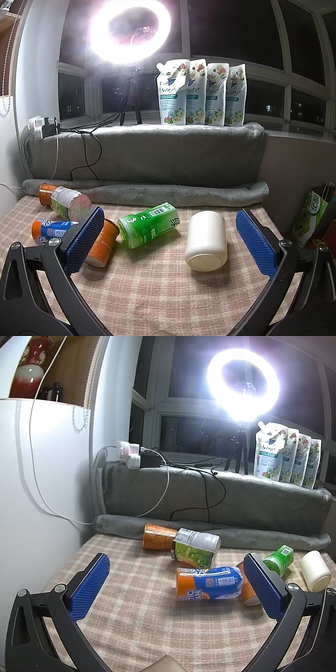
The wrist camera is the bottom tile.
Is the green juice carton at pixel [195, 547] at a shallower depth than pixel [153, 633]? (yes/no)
No.
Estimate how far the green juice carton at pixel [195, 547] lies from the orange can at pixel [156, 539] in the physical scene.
Estimated: 103 mm.
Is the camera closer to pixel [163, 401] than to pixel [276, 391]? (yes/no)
No.
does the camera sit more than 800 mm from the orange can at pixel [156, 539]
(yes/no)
No.
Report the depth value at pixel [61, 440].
It's roughly 319 mm from the lens.
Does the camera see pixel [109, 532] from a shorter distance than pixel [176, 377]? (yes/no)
Yes.
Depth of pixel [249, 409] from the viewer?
I'd estimate 409 mm.
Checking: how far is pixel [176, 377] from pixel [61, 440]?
Best guess: 1038 mm.
